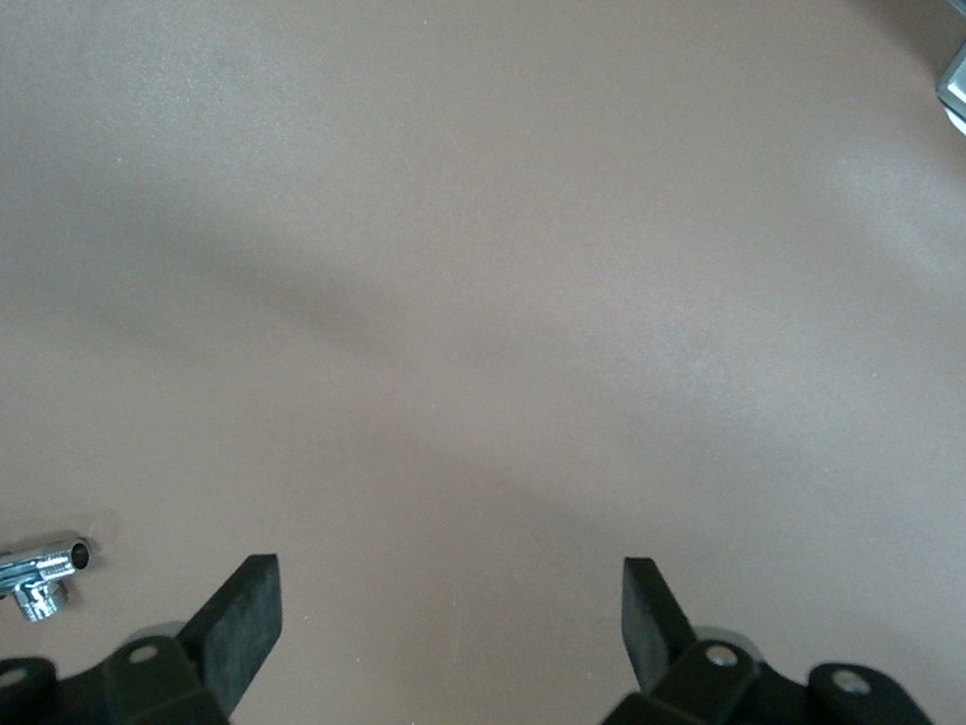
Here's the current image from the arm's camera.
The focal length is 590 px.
Right now, the small metal fitting at (32, 574) is 10.8 inches from the gripper tips.
